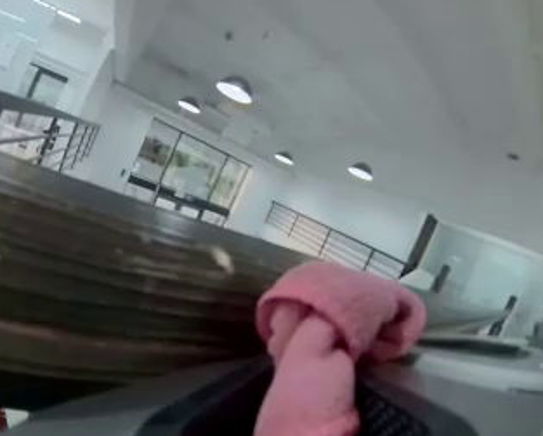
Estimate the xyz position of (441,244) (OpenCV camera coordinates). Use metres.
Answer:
(4.374, 0.664, 5.910)

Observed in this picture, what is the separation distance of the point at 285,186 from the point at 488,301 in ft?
22.70

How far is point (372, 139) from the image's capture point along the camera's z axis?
5.80 metres

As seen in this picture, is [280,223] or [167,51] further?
[280,223]

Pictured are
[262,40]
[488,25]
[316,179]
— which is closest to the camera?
[488,25]

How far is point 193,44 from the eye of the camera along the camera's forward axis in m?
4.79

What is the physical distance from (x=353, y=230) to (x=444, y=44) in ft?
15.37

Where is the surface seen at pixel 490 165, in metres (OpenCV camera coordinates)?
(4.073, -1.008, 3.912)

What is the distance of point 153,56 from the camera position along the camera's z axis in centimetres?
574.1

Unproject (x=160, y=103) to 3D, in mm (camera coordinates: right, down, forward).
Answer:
(-2897, -2960, 6254)

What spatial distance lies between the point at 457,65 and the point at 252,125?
4.59 meters

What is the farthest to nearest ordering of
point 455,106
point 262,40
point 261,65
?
1. point 261,65
2. point 262,40
3. point 455,106

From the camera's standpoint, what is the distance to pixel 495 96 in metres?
2.68

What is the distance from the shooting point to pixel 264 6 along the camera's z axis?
10.621 feet

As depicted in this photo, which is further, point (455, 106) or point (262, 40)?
point (262, 40)

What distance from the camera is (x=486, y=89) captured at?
2.68m

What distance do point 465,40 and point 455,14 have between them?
39.3 cm

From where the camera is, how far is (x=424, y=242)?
218.92 inches

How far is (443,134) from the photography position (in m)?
4.24

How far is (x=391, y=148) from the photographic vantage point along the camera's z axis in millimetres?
5712

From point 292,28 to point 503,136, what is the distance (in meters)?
3.82

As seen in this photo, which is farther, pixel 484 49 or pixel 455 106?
pixel 455 106

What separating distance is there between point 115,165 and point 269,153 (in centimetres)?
450.9
